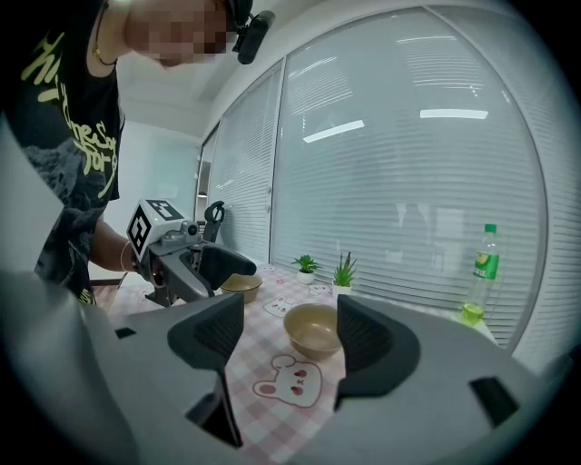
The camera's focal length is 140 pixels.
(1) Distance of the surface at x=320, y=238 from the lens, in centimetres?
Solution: Depth: 52.4 cm.
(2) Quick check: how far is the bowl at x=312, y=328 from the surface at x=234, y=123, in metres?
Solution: roughly 1.600 m
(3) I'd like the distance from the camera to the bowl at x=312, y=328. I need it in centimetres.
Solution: The bowl at x=312, y=328 sits about 23.7 cm away.
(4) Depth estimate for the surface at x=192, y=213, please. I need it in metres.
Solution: Maybe 1.928 m.
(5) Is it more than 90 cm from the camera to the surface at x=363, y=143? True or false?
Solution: false
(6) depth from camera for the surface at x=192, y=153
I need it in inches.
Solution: Depth: 71.4 in.
